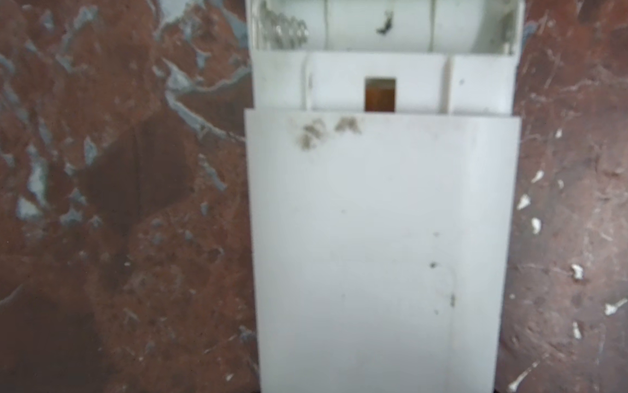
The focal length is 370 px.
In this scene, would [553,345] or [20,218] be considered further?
[20,218]

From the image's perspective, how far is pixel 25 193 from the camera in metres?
0.113

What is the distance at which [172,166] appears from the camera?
0.330ft

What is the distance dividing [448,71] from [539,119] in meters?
0.027

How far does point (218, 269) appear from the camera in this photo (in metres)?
0.102

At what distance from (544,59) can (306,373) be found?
8.1cm

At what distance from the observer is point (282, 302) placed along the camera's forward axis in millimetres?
78

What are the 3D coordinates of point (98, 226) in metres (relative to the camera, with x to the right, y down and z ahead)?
(-0.055, 0.008, 0.110)

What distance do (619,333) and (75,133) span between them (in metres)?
0.143

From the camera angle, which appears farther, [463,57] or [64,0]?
[64,0]

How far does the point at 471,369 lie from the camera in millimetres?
71

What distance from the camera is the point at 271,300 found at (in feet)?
0.260

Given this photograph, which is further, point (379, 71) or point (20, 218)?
point (20, 218)

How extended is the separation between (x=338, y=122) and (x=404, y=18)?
23mm

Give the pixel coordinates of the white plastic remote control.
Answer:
(381,247)

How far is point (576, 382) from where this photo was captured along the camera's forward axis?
82mm

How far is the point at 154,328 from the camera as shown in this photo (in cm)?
11.1

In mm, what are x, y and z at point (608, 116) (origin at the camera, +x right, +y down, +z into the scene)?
(64, -16, 70)
